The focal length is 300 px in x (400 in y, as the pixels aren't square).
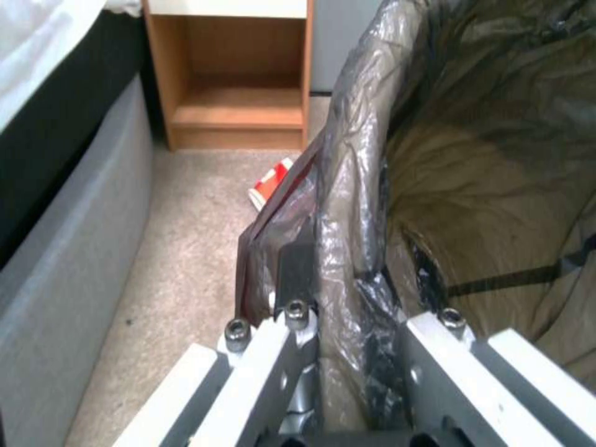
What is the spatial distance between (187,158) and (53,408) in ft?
1.854

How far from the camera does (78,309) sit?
45.9 centimetres

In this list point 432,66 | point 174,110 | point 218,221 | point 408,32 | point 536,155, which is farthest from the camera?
point 174,110

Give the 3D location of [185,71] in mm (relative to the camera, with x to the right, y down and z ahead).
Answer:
(-355, -364, 958)

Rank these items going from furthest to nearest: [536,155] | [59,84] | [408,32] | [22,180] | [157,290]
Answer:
1. [157,290]
2. [59,84]
3. [22,180]
4. [536,155]
5. [408,32]

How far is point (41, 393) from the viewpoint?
0.391m

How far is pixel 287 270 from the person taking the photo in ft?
0.402

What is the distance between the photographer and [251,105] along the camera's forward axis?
92.4 cm

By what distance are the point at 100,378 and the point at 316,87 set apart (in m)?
0.970

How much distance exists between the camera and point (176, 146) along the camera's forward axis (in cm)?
88.3

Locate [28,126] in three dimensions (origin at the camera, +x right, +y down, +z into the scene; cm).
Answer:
(-36.4, -10.0, 40.4)

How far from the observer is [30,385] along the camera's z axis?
0.373 meters

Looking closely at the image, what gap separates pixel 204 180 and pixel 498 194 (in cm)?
71.9

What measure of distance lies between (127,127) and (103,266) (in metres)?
0.234

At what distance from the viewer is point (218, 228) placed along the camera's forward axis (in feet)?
2.332

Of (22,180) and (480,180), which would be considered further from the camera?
(22,180)

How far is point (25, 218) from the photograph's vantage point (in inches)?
16.24

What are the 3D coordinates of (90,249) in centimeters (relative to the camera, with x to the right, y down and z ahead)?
(-33.7, 3.0, 48.8)

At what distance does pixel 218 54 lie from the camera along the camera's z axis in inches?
40.71

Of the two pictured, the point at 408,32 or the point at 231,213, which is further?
the point at 231,213

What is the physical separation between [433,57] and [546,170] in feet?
0.353

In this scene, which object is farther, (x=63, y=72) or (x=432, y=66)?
(x=63, y=72)

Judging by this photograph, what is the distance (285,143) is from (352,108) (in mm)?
812
